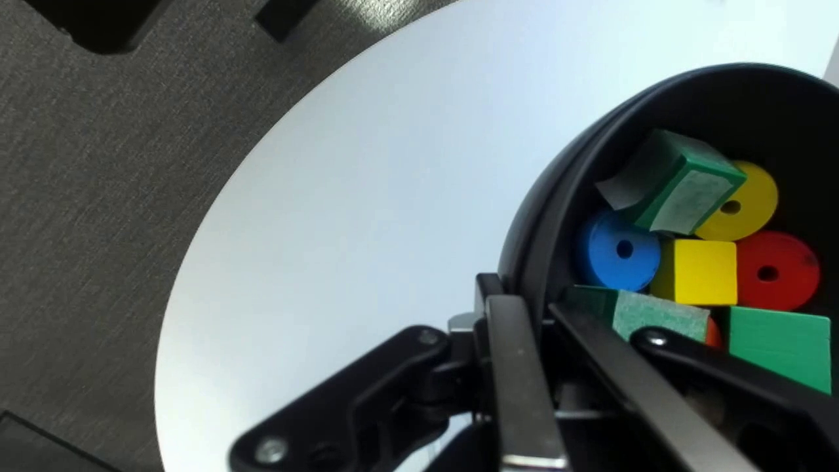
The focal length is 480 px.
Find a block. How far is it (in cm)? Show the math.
Pixel: (705, 272)
Opposite edges: (658, 271), (736, 274)
Apparent size = √((736 − 658)² + (274 − 271)²) = 78 px
True size ≈ 2.8 cm
Distance = focal length × true size ÷ apparent size = 480 × 2.8 ÷ 78 = 17.2 cm
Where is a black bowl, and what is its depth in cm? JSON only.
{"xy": [779, 112], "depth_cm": 17.2}
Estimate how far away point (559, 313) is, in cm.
13.6
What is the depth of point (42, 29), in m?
1.039
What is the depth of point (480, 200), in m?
0.451
